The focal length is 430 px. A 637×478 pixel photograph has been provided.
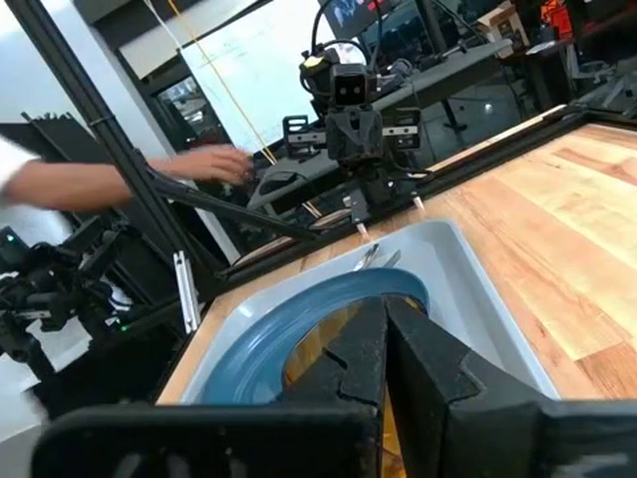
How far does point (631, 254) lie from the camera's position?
1.198ft

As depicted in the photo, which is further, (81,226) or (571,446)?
(81,226)

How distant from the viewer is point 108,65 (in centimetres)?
324.0

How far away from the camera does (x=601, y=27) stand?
6.554 ft

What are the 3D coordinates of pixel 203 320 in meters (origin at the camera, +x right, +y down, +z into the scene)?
(-0.195, 0.140, 0.751)

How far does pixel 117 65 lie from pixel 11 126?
1050 mm

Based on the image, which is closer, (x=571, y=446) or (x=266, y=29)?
(x=571, y=446)

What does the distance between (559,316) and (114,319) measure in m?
0.823

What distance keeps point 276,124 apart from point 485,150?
264.9 cm

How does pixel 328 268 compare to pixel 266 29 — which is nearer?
pixel 328 268

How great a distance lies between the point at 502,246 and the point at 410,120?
0.726ft

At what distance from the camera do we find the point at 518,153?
2.358 ft

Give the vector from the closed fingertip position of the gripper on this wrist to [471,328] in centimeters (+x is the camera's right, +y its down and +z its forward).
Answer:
(12.2, 6.2, 27.5)

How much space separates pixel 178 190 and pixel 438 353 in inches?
29.11

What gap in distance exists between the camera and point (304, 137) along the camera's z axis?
582 millimetres

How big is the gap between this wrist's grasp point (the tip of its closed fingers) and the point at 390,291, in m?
0.356

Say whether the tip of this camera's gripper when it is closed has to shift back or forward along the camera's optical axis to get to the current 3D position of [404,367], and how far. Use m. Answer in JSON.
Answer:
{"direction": "back", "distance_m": 0.028}

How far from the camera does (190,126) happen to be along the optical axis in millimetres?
3537

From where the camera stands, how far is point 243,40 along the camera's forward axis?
3080 mm

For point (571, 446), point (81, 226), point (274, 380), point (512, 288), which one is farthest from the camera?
point (81, 226)

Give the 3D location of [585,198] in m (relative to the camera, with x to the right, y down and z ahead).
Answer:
(0.312, -0.047, 0.483)

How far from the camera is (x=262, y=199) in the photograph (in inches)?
46.17

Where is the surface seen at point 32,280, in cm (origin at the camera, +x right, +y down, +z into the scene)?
(-48.5, 7.1, 76.1)

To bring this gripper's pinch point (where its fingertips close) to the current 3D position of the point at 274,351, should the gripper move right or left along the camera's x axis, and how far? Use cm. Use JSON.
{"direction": "left", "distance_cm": 6.7}

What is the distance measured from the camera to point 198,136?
3.550 metres

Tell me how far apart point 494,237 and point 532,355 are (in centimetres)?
23.6

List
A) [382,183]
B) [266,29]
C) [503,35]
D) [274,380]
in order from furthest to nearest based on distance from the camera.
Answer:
[266,29] → [503,35] → [382,183] → [274,380]
